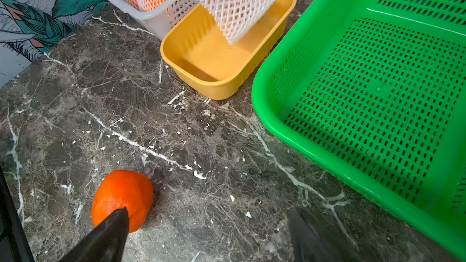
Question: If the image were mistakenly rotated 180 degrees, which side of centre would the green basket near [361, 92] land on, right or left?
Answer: left

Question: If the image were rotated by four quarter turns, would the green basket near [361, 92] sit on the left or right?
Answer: right

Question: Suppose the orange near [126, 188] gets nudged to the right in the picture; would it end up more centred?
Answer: yes

